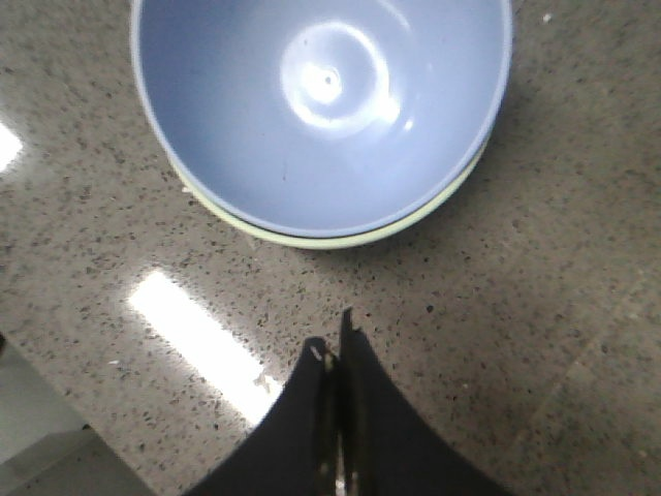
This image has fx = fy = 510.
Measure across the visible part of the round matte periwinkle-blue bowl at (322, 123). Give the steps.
Actual size ≈ 12.4 cm
Edges: (151, 124), (492, 124)
Size in the image = 492 - 151 = 341 px
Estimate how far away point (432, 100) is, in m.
0.21
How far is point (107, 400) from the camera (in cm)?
23.4
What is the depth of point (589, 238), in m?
0.23
